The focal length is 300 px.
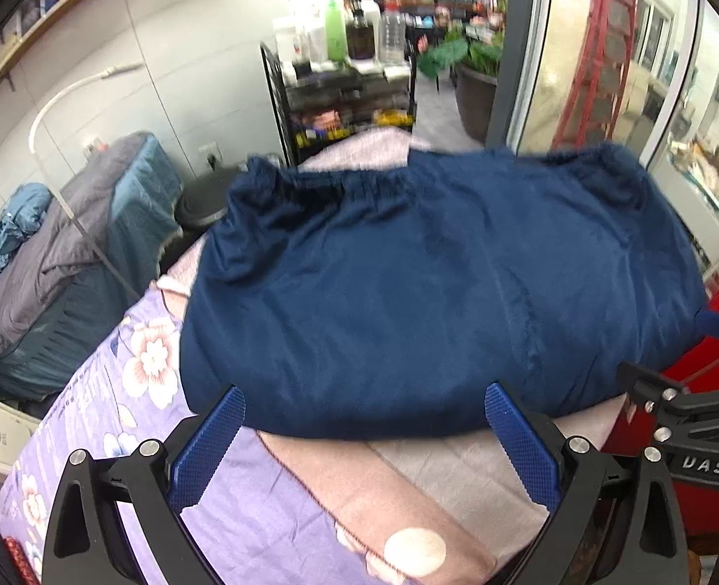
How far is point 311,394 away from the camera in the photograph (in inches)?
7.51

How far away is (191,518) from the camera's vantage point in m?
0.248

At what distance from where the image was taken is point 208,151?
89.9cm

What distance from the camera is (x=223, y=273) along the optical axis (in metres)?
0.236

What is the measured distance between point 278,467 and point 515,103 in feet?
2.369

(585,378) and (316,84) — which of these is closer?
(585,378)

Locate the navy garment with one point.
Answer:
(429, 301)

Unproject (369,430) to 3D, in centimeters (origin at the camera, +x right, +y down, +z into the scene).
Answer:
(0.6, 9.6, 19.5)

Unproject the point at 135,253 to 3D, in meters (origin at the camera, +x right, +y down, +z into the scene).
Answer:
(-0.562, -0.099, 0.598)

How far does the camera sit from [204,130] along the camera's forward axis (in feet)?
2.718

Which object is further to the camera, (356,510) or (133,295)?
(133,295)

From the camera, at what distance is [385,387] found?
0.620ft

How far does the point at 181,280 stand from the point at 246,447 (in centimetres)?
25.4

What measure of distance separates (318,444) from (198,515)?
7.81 inches

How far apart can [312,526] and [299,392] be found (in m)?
0.175

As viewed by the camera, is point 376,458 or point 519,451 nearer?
point 519,451

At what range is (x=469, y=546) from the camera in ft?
0.671

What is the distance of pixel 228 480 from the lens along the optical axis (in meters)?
0.261
